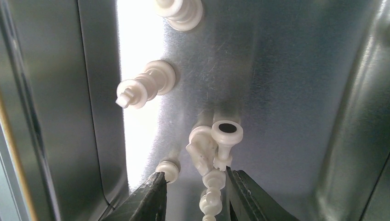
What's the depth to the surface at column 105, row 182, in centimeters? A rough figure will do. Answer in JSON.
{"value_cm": 15}
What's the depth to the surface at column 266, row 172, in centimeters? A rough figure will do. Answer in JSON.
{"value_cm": 13}
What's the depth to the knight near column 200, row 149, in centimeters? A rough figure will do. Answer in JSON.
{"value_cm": 10}
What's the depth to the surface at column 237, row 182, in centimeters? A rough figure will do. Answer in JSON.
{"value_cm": 8}
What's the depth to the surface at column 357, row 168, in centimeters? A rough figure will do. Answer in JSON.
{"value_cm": 12}
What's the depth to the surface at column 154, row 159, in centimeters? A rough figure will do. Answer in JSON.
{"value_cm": 13}
